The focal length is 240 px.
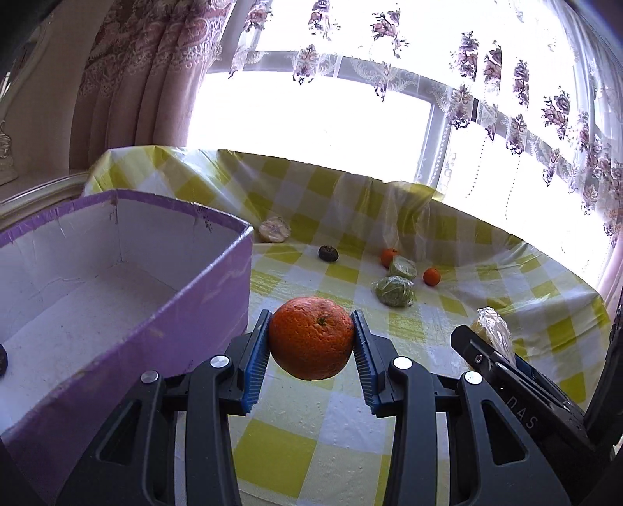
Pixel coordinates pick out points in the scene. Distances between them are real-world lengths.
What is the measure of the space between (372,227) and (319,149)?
23.3cm

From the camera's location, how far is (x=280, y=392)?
0.635ft

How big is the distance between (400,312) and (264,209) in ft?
1.153

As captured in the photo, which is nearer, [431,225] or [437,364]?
[437,364]

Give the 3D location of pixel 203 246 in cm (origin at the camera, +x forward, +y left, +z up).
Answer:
(24.8, 12.3, 1.3)

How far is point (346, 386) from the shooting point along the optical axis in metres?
0.212

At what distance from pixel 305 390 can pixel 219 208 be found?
0.351 metres

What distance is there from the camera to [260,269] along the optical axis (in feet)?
1.256

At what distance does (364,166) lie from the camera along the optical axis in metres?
0.549

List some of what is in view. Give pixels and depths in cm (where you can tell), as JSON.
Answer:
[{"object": "checked table", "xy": [350, 409], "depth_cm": 18.8}, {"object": "dark fruit", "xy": [4, 360]}]

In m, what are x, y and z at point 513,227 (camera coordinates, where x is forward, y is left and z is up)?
(0.499, -0.564, 0.088)

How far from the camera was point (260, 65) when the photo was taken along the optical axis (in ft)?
1.634

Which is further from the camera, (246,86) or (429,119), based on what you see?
(429,119)

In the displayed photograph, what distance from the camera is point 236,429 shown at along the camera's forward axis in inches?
5.85

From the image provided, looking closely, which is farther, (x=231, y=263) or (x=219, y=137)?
(x=219, y=137)

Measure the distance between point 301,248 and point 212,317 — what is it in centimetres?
33.3

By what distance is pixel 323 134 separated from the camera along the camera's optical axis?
536 millimetres

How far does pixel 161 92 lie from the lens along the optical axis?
0.348 meters
